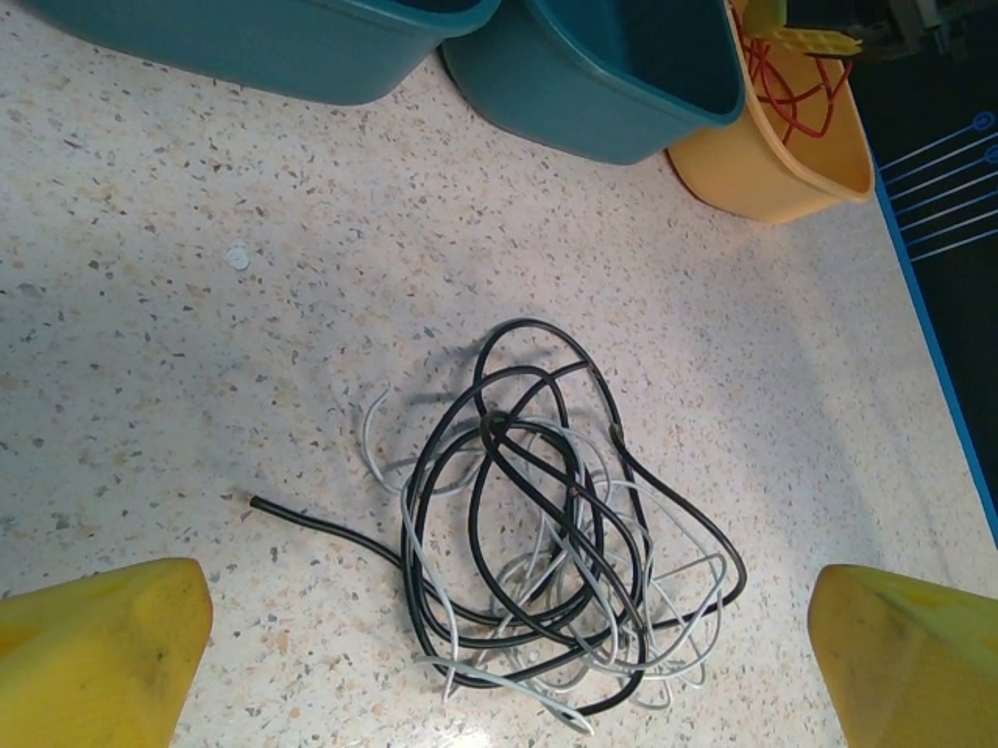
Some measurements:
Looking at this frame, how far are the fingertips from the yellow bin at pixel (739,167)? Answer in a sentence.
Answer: That's about 329 mm.
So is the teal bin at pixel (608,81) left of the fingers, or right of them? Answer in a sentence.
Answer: For the teal bin at pixel (608,81), it's right.
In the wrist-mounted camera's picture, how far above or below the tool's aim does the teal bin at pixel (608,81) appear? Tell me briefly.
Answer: A correction of 67 mm up.
